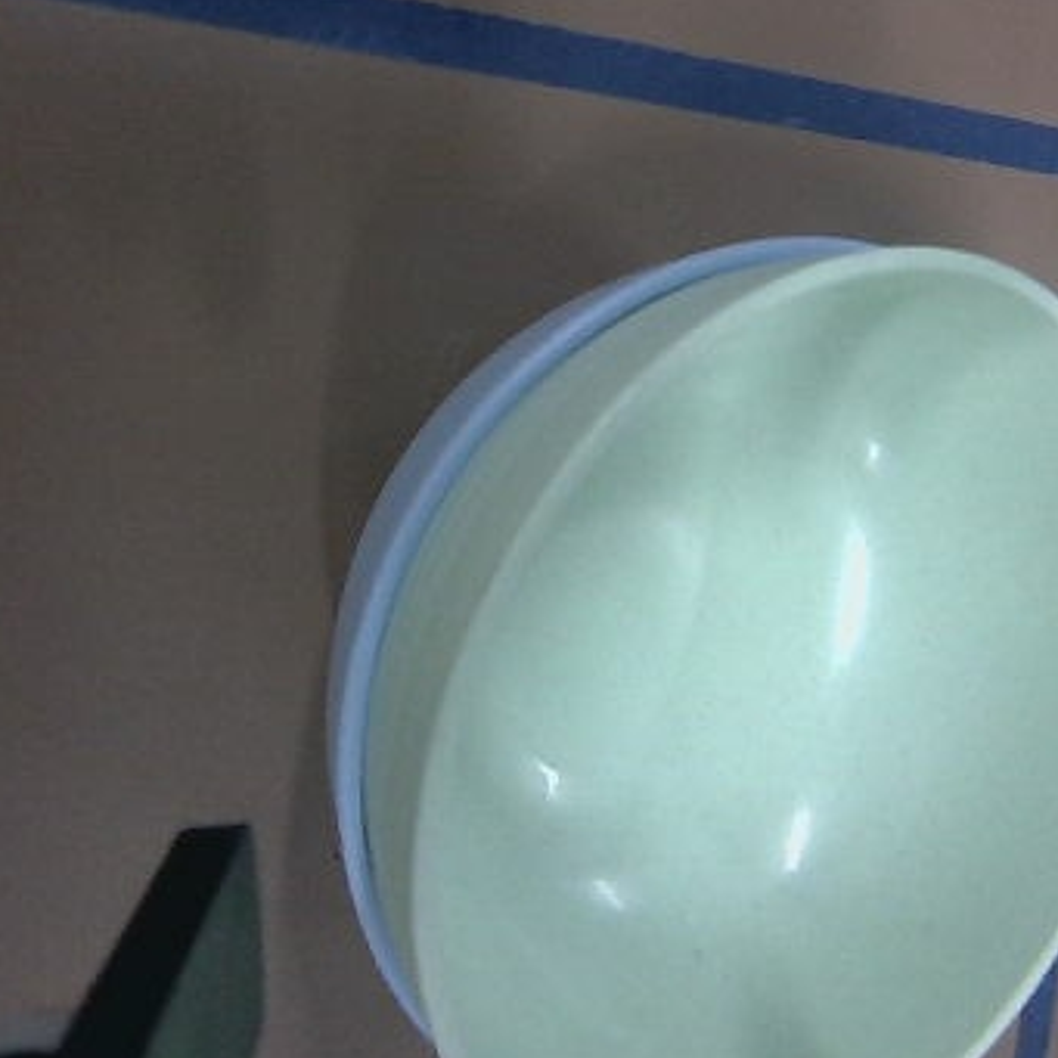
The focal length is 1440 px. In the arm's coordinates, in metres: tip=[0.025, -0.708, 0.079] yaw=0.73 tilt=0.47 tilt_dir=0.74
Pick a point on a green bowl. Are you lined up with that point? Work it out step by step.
Green bowl: at (777, 637)
Going straight down, the gripper lands at: (408, 630)
Gap right in the picture ≈ 0.064 m
Gap up in the picture ≈ -0.008 m
Picture right, in the arm's axes = (cos(yaw), sin(yaw)) = (cos(0.73), sin(0.73)) = (0.745, 0.667)
Picture up, in the arm's axes = (-sin(yaw), cos(yaw)) = (-0.667, 0.745)
Move = gap right × picture right + gap up × picture up = 0.064 × (0.745, 0.667) + (-0.008) × (-0.667, 0.745) = (0.053, 0.037) m
New position = tip + move = (0.025, -0.708) + (0.053, 0.037) = (0.078, -0.671) m
Distance to move = √(0.053² + 0.037²) = 0.065 m
Lined up (within 0.02 m)? 0.065 ≥ 0.02, so no
